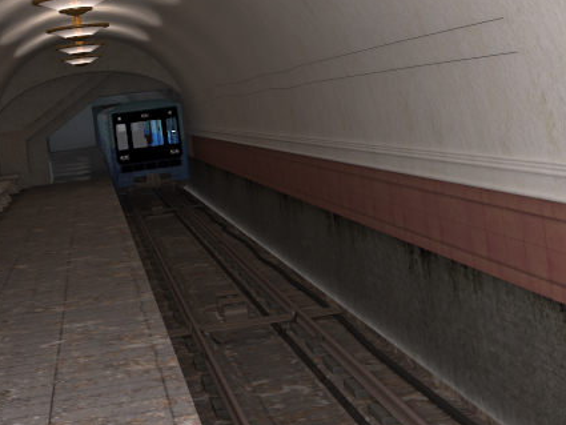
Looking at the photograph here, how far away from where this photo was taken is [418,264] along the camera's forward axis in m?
11.6

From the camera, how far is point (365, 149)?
41.2 ft

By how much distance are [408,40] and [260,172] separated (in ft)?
36.6

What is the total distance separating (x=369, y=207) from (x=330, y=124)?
5.40 ft

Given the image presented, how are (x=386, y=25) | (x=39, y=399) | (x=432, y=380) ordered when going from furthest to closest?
(x=432, y=380) → (x=386, y=25) → (x=39, y=399)

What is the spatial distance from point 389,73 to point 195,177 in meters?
25.1

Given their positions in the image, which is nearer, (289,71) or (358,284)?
(358,284)

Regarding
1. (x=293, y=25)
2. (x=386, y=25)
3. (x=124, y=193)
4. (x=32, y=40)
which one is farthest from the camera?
(x=124, y=193)

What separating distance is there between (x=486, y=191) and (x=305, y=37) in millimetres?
5031

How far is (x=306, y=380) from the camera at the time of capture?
1256 centimetres

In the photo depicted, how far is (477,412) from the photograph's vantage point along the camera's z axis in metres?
10.2

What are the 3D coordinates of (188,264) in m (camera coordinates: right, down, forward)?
(-1.79, 0.97, 22.39)

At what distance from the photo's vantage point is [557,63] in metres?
7.11

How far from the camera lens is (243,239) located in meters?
23.7

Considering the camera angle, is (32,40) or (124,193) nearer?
(32,40)

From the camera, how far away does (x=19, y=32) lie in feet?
76.8

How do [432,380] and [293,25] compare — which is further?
[293,25]

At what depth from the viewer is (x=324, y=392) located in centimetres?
1200

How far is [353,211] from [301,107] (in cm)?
253

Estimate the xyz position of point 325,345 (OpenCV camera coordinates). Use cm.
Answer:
(45, 144, 1305)

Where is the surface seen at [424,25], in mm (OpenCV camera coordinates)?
(1099, -1453, 9204)

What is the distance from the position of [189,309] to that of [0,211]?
1100cm

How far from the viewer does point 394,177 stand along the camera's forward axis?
11647mm
